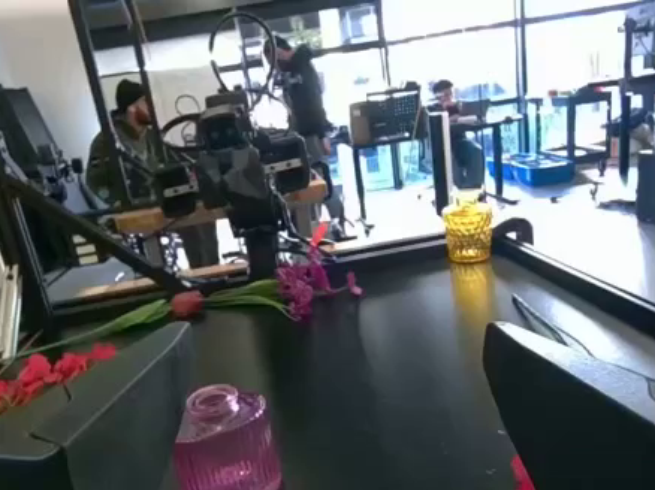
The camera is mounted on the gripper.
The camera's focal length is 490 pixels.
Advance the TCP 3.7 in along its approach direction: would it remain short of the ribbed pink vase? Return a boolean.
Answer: True
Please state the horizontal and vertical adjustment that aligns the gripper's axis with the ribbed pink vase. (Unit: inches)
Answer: 2.4 in left and 6.5 in down, then it's aligned.
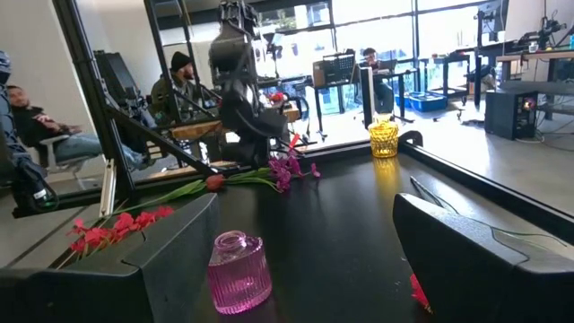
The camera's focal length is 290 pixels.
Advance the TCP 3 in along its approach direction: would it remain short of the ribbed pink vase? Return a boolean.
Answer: True
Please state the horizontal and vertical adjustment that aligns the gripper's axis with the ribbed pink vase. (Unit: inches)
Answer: 2.4 in left and 6.5 in down, then it's aligned.
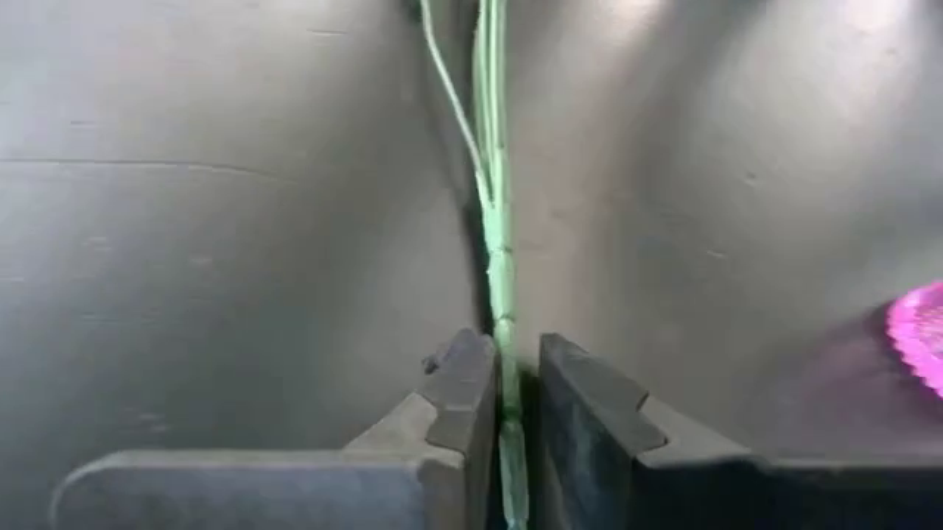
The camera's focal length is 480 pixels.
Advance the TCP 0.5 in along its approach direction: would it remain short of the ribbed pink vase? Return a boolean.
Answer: True
